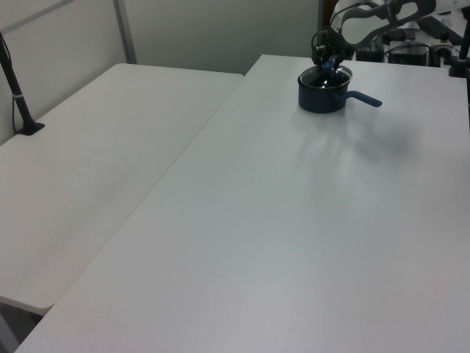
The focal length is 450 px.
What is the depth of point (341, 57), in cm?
141.2
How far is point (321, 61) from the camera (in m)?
1.407
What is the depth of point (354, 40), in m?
1.147
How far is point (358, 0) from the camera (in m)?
1.188
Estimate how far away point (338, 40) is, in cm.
131.5
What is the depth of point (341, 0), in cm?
122.2
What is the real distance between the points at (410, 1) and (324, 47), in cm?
37.6
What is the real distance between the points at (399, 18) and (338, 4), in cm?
25.0
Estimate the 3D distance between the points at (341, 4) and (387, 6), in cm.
19.8
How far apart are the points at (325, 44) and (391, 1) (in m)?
0.326
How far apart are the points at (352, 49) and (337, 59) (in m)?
0.060
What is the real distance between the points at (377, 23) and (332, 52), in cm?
28.9
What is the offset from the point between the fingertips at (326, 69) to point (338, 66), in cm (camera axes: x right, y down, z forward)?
3.6, -0.7, -1.1
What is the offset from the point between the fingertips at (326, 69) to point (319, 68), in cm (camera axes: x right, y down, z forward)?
-2.8, 0.3, -3.4
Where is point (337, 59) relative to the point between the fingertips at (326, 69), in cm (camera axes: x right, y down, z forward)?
3.1, -2.5, -2.2
